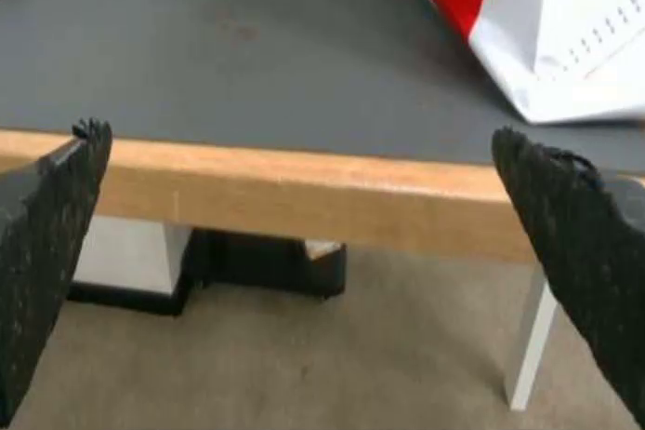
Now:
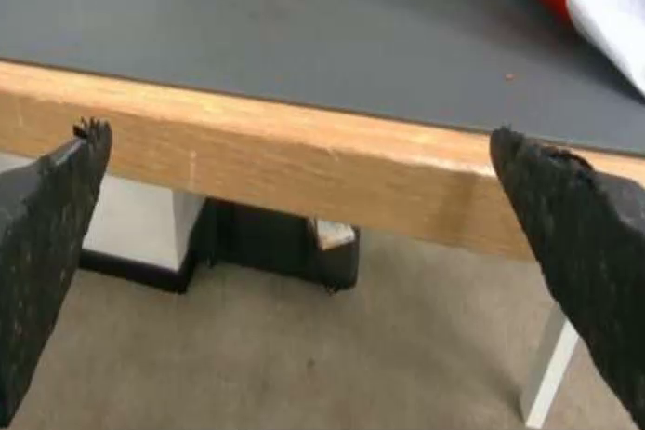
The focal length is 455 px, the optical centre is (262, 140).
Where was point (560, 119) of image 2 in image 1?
[460, 141]
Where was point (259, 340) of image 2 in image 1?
[254, 353]
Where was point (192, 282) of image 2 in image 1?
[187, 304]
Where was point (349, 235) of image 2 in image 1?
[335, 244]
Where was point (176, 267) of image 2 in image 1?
[170, 291]
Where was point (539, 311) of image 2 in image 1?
[517, 298]
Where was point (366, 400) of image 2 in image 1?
[359, 400]
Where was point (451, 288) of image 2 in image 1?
[436, 285]
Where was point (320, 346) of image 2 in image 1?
[312, 353]
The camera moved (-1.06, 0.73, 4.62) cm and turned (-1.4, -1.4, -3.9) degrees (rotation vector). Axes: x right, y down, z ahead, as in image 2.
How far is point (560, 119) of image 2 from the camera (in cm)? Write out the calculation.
In image 1: (460, 141)
Lens distortion: small
With the camera's turn undone = (460, 141) rotated by (1.4, 1.4, 3.9) degrees = (473, 144)
Parallax in x = 473 - 560 = -87 px
Pixels from centre = 473 - 262 = 211 px
Depth = (focal length * move right - pixels from centre * move ahead) / parallax = (455 * (-1.06) - 211 * 4.62) / (-87) = (-482.3 - 974.82) / (-87) = -1457.12 / (-87) = 16.7 cm
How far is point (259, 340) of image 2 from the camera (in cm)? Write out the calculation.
In image 1: (254, 353)
Lens distortion: small, but non-square pixels can throw off triangulation
Depth ~ 108.1 cm
